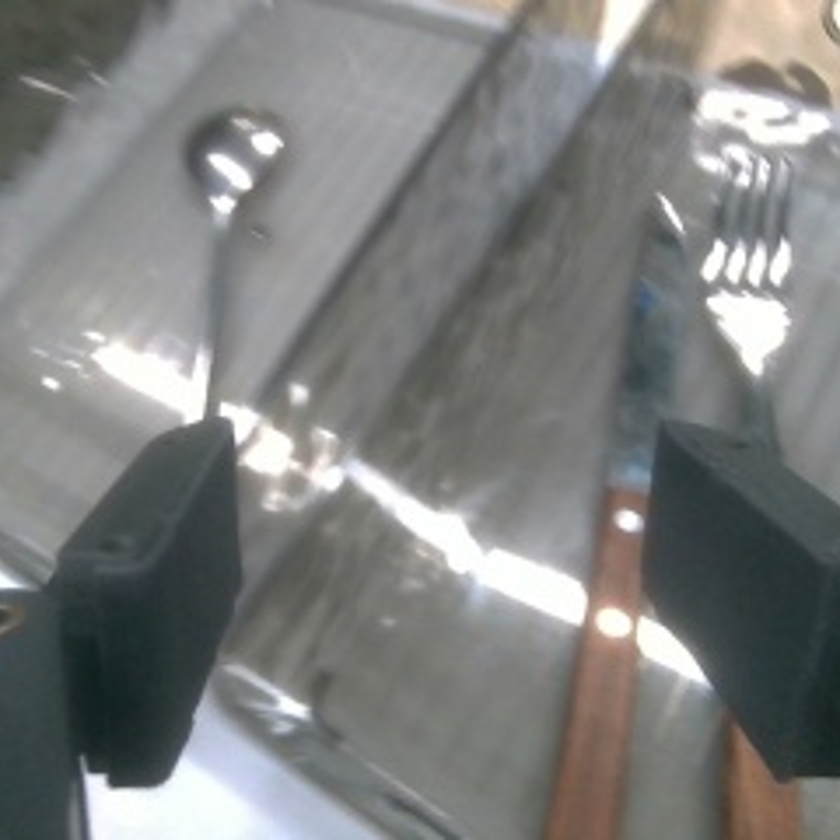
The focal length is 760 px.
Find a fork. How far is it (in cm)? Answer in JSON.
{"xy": [747, 260], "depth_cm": 24.4}
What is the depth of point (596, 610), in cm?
19.8
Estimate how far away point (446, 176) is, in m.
0.195
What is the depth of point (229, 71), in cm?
31.1
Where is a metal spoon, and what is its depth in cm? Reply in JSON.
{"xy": [236, 141], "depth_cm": 29.2}
